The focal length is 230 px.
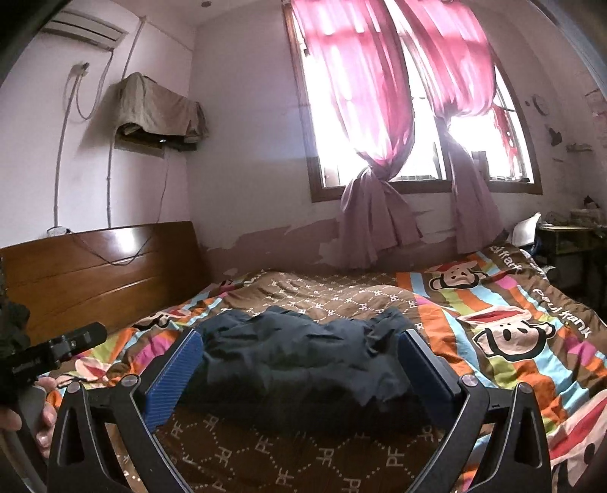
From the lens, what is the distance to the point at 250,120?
1350mm

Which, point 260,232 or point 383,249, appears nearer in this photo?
point 383,249

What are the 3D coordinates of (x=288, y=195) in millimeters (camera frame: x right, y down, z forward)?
(-73, -429, 1402)

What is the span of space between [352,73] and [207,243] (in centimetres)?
152.7

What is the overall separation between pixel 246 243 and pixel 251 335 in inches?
45.39

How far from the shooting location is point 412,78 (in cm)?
104.3

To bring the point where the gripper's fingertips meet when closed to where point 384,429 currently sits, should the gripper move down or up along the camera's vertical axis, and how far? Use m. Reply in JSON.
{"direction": "down", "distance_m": 0.201}

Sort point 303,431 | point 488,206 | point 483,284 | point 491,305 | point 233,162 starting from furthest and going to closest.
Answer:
1. point 233,162
2. point 488,206
3. point 483,284
4. point 491,305
5. point 303,431

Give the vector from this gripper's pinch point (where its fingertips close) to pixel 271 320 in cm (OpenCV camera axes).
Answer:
(-5.9, 7.6, 33.4)

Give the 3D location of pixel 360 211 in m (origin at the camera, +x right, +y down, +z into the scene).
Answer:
(0.332, -0.297, 1.245)

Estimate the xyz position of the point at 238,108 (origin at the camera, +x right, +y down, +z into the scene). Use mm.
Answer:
(-435, -1104, 1346)

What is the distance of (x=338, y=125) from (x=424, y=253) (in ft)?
2.973

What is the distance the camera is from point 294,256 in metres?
1.466

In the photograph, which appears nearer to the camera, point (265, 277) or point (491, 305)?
point (491, 305)

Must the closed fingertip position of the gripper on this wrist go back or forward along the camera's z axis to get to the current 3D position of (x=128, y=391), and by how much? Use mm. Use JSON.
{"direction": "back", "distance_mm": 72}

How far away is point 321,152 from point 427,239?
83.0 centimetres

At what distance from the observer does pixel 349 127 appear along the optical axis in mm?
1144

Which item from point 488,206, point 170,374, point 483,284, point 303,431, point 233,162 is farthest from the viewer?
point 233,162

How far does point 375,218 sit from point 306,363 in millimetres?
1045

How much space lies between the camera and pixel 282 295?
102.4cm

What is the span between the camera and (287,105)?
127.5cm

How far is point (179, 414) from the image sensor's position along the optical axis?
1.102 ft

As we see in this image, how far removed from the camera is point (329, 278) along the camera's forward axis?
1239 millimetres

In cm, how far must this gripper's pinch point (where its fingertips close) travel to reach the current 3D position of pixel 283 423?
27.6

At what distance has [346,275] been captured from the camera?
1.245 meters

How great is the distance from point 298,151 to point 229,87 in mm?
819

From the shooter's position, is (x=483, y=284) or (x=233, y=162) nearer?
(x=483, y=284)
